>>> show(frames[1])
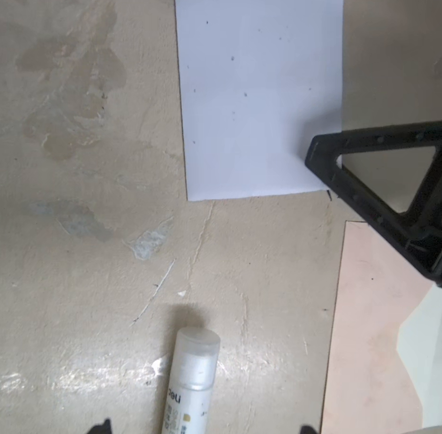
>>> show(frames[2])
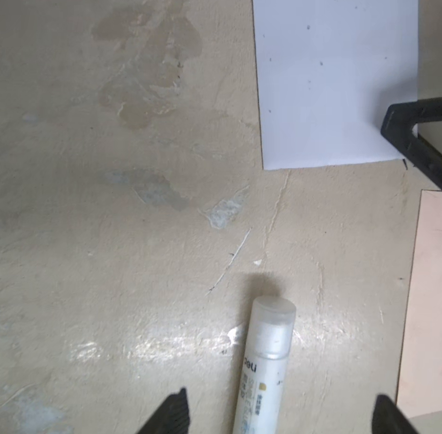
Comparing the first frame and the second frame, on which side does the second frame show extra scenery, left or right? Left.
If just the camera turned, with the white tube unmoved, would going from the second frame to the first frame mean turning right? Yes.
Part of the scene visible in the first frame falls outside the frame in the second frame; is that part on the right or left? Right.
